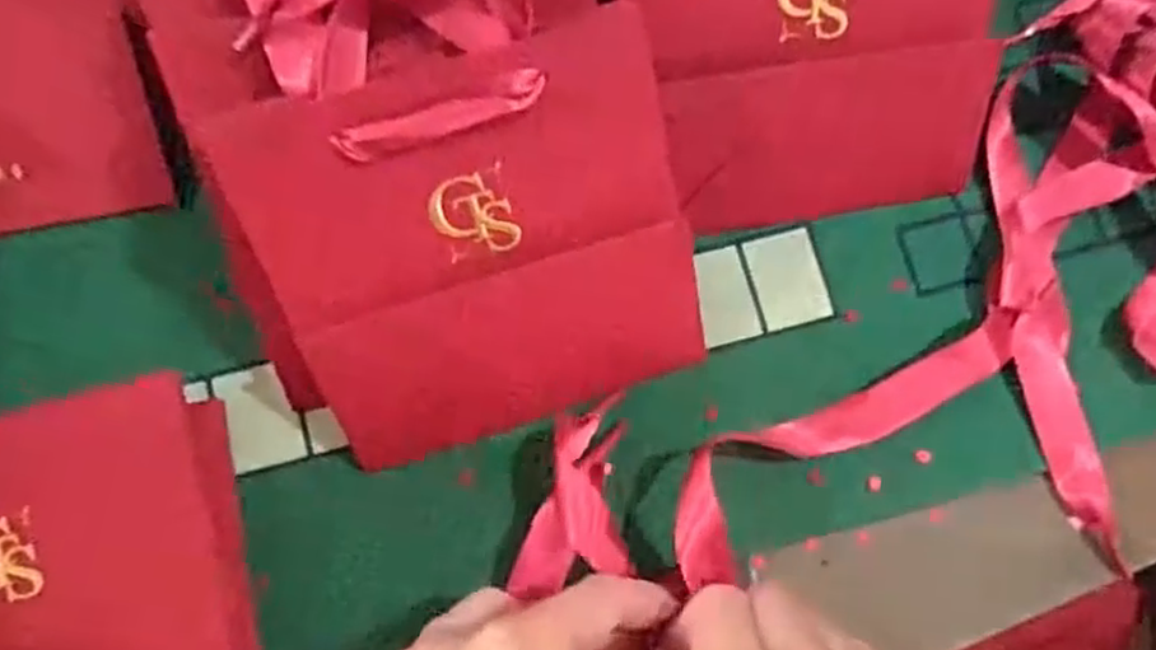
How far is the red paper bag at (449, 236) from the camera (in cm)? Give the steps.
Edge pixels: (224, 221), (657, 99)
True span ≈ 15.6 cm
Apparent span = sqrt((657 - 224)^2 + (221 - 99)^2) = 450 px
Focal length ≈ 910 px
Distance from the camera = focal length * true span / apparent span = 910 * 15.6 / 450 = 31.5 cm
